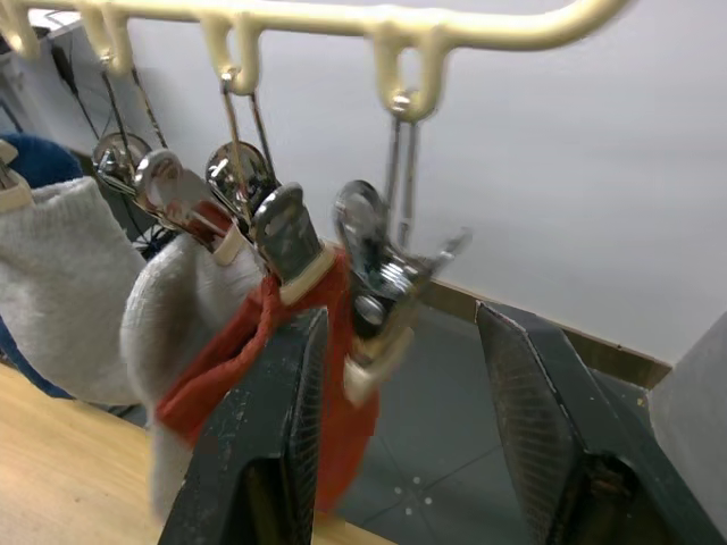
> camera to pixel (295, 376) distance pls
0.071 meters
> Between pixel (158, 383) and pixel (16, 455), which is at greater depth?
pixel (16, 455)
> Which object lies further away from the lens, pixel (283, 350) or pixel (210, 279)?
pixel (210, 279)
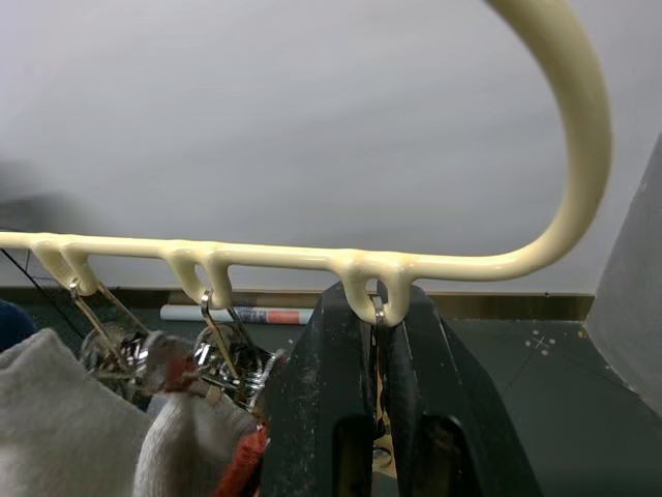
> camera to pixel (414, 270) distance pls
0.072 meters
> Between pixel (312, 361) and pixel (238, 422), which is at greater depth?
pixel (238, 422)
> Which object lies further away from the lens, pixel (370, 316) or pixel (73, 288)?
pixel (73, 288)
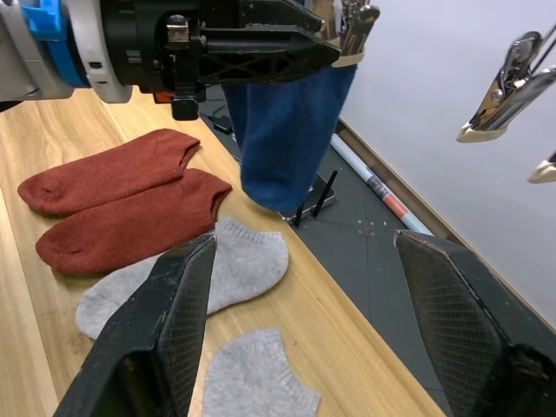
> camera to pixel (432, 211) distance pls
1.134 meters
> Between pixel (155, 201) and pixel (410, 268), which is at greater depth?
pixel (155, 201)
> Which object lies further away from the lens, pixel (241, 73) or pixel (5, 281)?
pixel (5, 281)
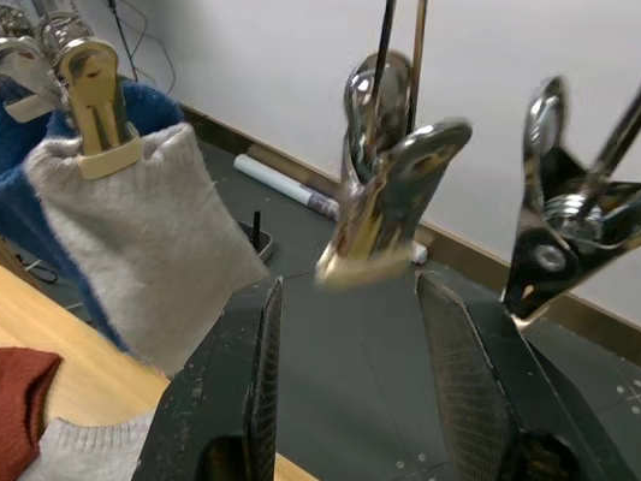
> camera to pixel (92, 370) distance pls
0.308 meters
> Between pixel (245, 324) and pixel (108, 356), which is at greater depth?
pixel (108, 356)
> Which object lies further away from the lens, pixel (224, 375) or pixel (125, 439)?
pixel (125, 439)
